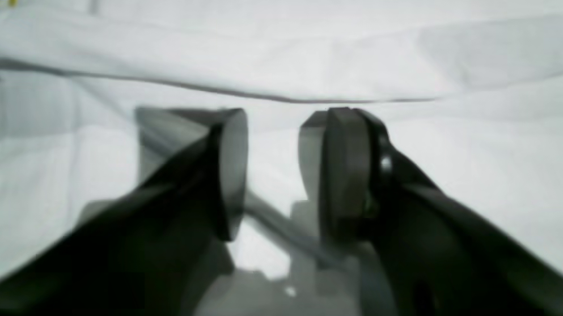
What's farther from the viewpoint: pixel (455,239) or pixel (385,252)?
pixel (385,252)

In this image, is pixel (157,197) over 4 centimeters away from the camera? (yes/no)
yes

Please compute the straight-line distance between pixel (135,206) and pixel (455,239). Round it.
7 centimeters

Estimate the true distance between pixel (412,258) and pixel (157,197). Round it.
6 centimeters

